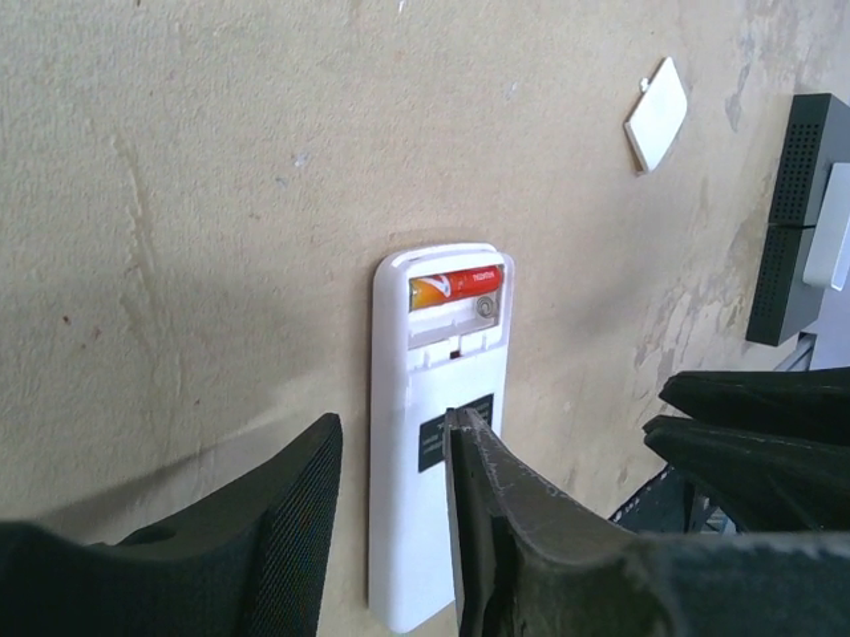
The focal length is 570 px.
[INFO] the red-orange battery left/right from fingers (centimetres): 2 to the right
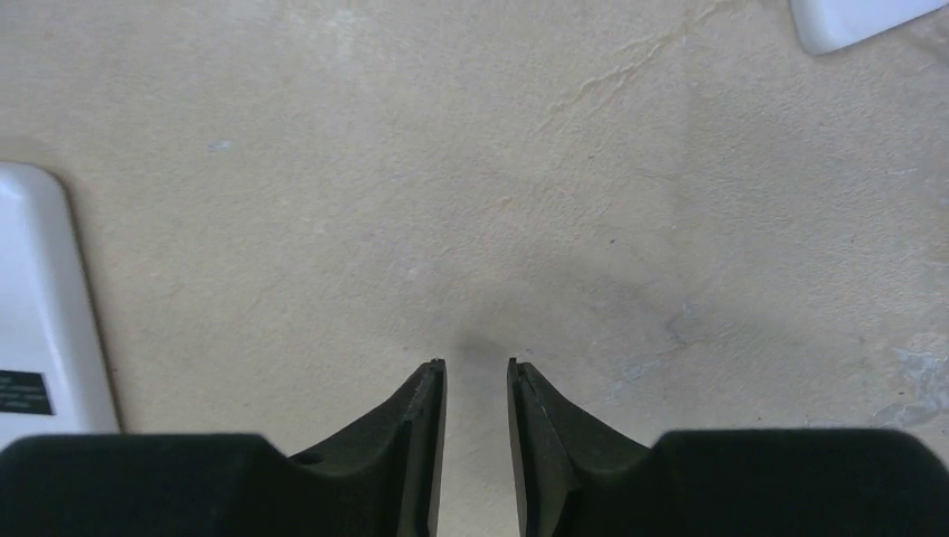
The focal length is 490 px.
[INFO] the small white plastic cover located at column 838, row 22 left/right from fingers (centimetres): 9 to the right
